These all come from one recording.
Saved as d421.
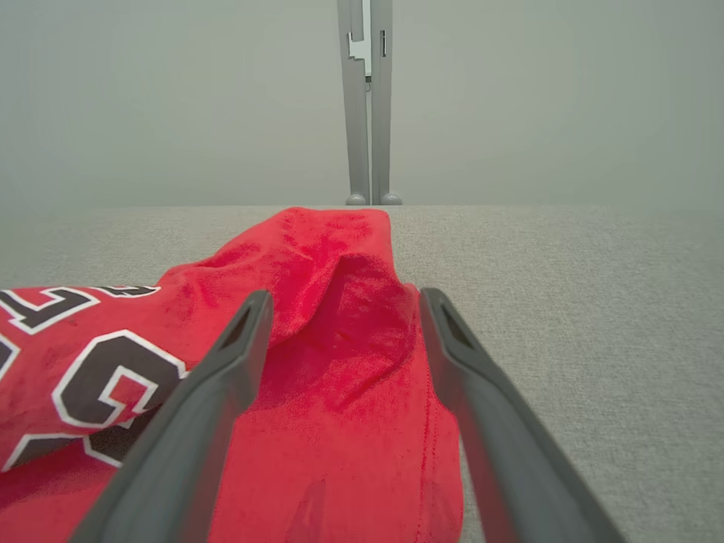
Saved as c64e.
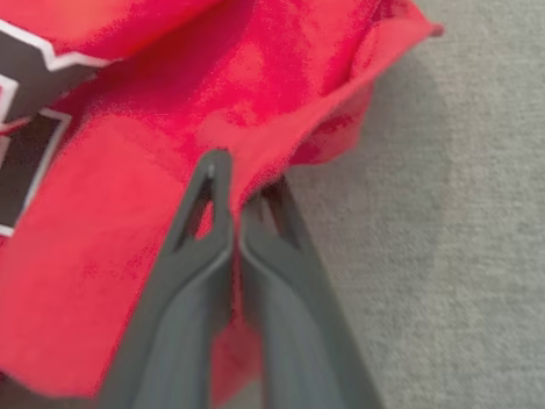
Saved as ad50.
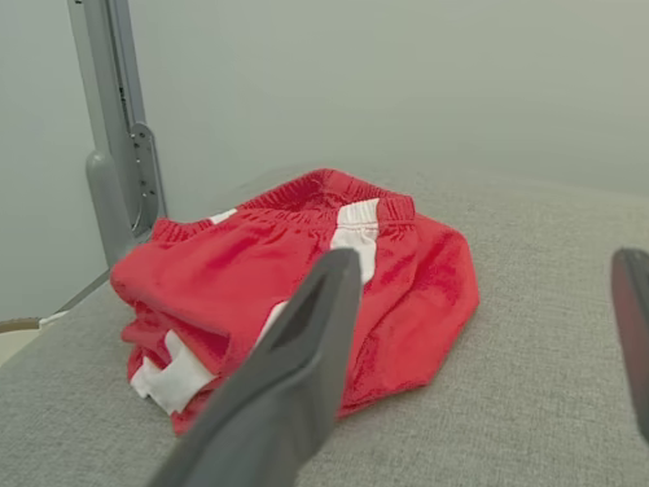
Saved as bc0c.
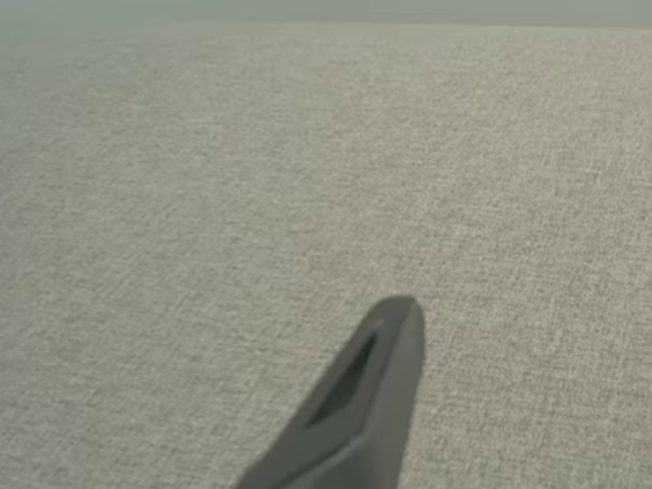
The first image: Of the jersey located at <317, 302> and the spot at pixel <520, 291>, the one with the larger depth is the spot at pixel <520, 291>.
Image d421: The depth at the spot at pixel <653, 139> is 0.613 meters.
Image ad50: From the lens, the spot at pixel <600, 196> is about 0.467 meters away.
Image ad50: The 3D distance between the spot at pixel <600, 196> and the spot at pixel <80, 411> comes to 0.376 meters.
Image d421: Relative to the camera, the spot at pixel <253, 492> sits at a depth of 0.149 meters.
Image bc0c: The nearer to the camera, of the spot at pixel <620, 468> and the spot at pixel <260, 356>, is the spot at pixel <620, 468>.
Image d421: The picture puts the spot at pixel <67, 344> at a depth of 0.138 meters.
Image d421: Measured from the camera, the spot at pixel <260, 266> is 0.189 meters away.
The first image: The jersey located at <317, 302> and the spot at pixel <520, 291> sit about 0.164 meters from each other.
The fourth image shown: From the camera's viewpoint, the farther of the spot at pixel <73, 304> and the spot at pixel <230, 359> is the spot at pixel <73, 304>.
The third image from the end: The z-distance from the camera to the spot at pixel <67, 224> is 0.146 meters.
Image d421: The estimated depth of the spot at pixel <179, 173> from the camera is 0.702 meters.
